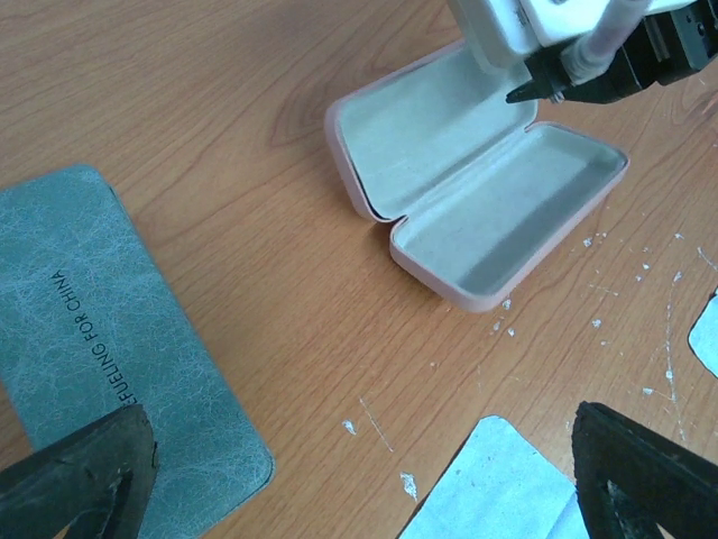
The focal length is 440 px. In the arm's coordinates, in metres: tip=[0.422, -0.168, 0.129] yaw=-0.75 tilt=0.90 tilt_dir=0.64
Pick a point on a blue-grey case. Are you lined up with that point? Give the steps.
Blue-grey case: pixel (101, 337)
Spot straight below the gripper: (305, 456)
Error right in the image ≈ -0.085 m
Error up in the image ≈ 0.040 m
Image right, in the arm's axes = (cos(yaw), sin(yaw)) = (cos(-0.75), sin(-0.75)) = (0.732, -0.682)
Image up, in the arm's axes = (-sin(yaw), cos(yaw)) = (0.682, 0.732)
Move = error right × image right + error up × image up = -0.085 × (0.732, -0.682) + 0.040 × (0.682, 0.732) = (-0.035, 0.087) m
New position = tip + move = (0.422, -0.168) + (-0.035, 0.087) = (0.387, -0.081) m
Distance to move = √((-0.035)² + 0.087²) = 0.094 m
Lined up (within 0.02 m)? 0.094 ≥ 0.02, so no
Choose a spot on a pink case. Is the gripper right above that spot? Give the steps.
Pink case: pixel (471, 202)
Spot straight below the gripper: (305, 456)
Error right in the image ≈ 0.092 m
Error up in the image ≈ 0.142 m
Image right, in the arm's axes = (cos(yaw), sin(yaw)) = (cos(-0.75), sin(-0.75)) = (0.732, -0.682)
Image up, in the arm's axes = (-sin(yaw), cos(yaw)) = (0.682, 0.732)
Move = error right × image right + error up × image up = 0.092 × (0.732, -0.682) + 0.142 × (0.682, 0.732) = (0.164, 0.041) m
New position = tip + move = (0.422, -0.168) + (0.164, 0.041) = (0.586, -0.127) m
Distance to move = √(0.164² + 0.041²) = 0.169 m
Lined up (within 0.02 m)? 0.169 ≥ 0.02, so no
